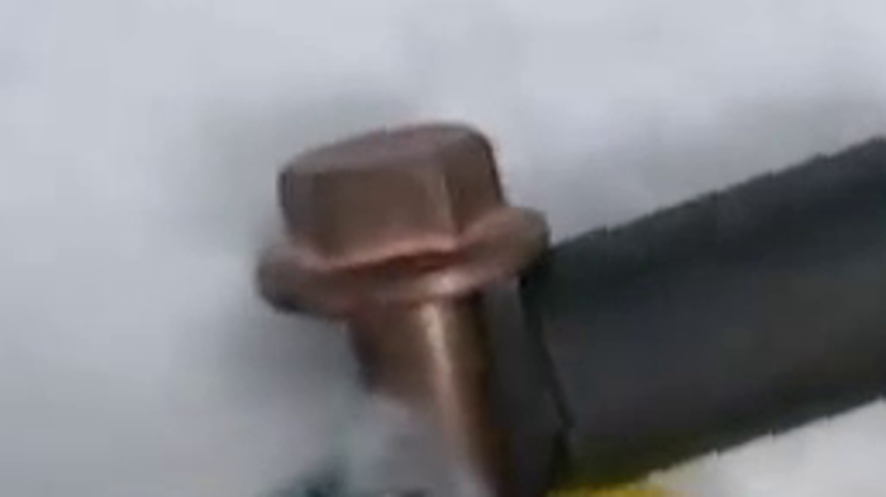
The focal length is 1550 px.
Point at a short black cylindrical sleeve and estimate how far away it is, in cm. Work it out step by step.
Location: (773, 291)
Endpoints: (730, 189), (802, 426)
Apparent size = sqrt((802 - 730)^2 + (426 - 189)^2) = 248 px
True size ≈ 1.8 cm
Depth = focal length * true size / apparent size = 1550 * 1.8 / 248 = 11.2 cm
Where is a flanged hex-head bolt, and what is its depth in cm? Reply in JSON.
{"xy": [398, 226], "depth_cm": 10.5}
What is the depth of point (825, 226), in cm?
10.9
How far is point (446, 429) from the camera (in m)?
0.109
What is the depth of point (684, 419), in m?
0.109
